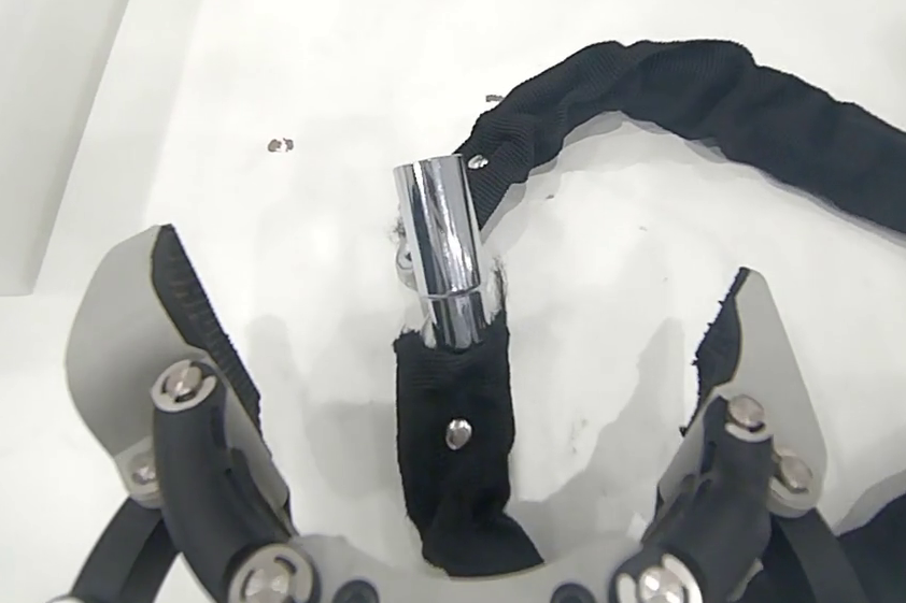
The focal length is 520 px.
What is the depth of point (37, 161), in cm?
16.9
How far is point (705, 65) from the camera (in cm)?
16.1
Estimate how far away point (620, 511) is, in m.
0.132
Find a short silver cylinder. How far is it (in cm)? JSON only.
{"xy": [456, 282], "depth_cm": 12.3}
